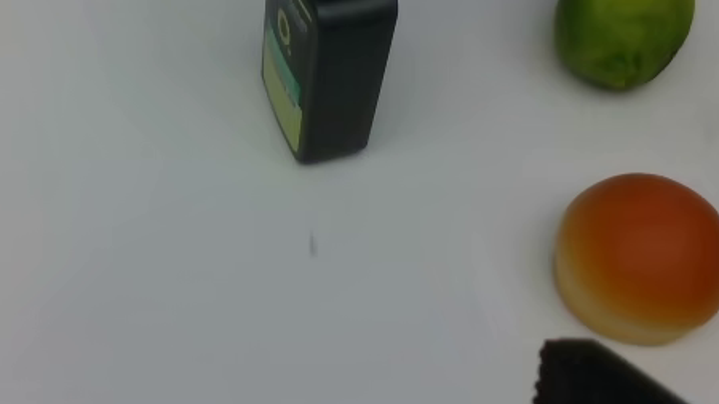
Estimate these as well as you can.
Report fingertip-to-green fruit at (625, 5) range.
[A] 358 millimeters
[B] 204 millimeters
[A]
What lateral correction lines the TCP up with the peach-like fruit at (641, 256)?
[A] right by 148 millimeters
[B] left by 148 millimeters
[A]
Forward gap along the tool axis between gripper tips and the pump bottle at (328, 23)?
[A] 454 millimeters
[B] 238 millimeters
[B]
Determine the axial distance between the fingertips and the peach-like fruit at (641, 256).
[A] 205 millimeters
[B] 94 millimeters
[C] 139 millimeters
[A]
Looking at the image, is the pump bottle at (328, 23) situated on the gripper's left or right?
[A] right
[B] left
[A]
